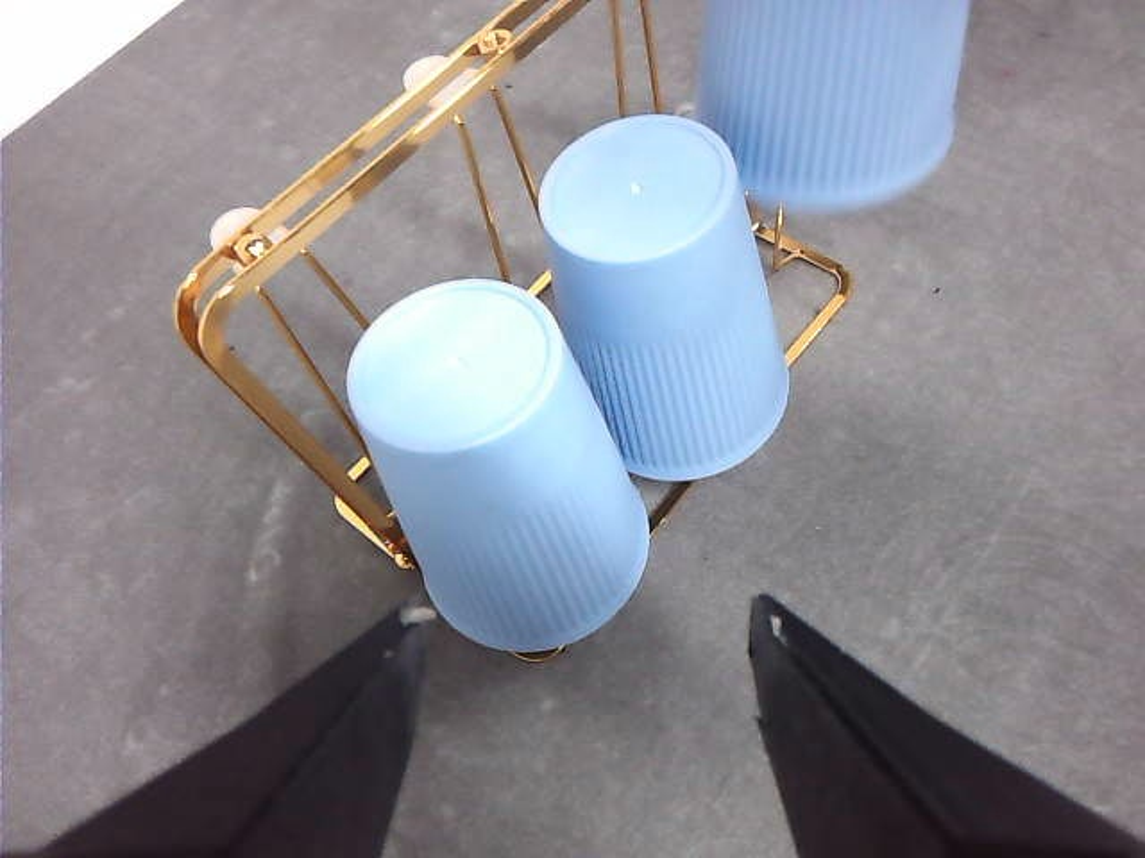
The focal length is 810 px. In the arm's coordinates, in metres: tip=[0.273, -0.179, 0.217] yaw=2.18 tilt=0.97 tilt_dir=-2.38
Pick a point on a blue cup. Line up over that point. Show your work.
Blue cup: at (657, 272)
Going straight down, the gripper lands at: (715, 826)
Error right in the picture ≈ 0.009 m (measured parallel to the ground, though from here the point appears left of the landing spot)
Error up in the picture ≈ 0.114 m
Picture right, in the arm's axes = (cos(yaw), sin(yaw)) = (cos(2.18), sin(2.18)) = (-0.572, 0.820)
Picture up, in the arm's axes = (-sin(yaw), cos(yaw)) = (-0.820, -0.572)
Move = error right × picture right + error up × picture up = 0.009 × (-0.572, 0.820) + 0.114 × (-0.820, -0.572) = (-0.099, -0.058) m
Goal = tip + move = (0.273, -0.179) + (-0.099, -0.058) = (0.174, -0.237) m
Length of the move = √((-0.099)² + (-0.058)²) = 0.115 m
Lined up before the move (within 0.02 m)? 0.115 ≥ 0.02, so no
